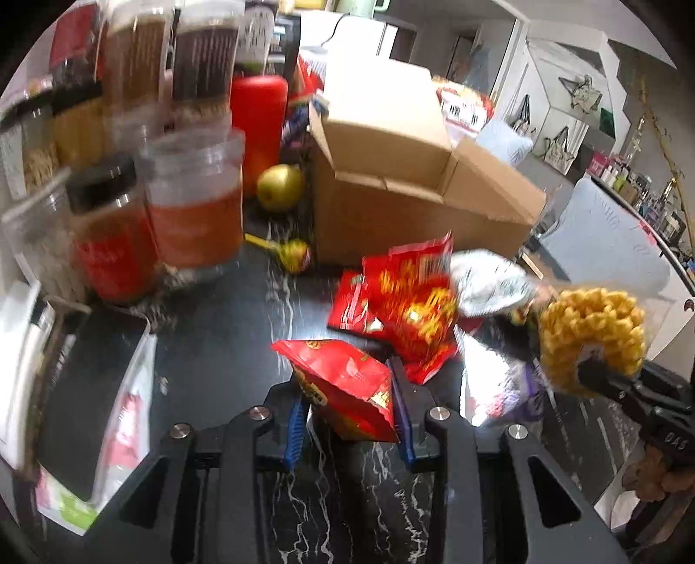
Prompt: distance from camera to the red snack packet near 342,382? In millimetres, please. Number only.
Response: 91

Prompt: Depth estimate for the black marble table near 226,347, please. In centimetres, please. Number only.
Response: 17.0

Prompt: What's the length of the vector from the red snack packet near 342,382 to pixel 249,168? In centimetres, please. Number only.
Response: 27.5

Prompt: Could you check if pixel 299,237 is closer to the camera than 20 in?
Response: Yes

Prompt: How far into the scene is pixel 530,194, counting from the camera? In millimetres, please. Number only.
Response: 253

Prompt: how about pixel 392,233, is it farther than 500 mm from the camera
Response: No

